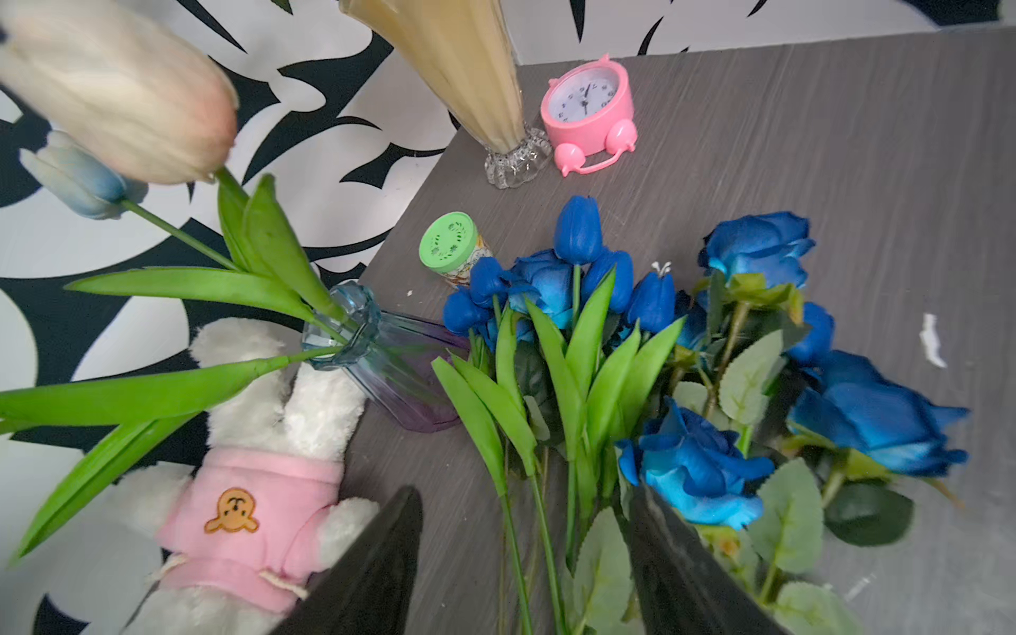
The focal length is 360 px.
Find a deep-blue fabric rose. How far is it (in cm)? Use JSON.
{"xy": [862, 411], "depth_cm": 18.0}
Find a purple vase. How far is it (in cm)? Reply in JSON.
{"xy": [393, 347], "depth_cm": 25.1}
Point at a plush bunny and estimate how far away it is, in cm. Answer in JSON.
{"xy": [252, 525], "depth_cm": 28.3}
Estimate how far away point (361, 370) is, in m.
0.243
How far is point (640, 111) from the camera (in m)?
0.416
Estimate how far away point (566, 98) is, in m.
0.441
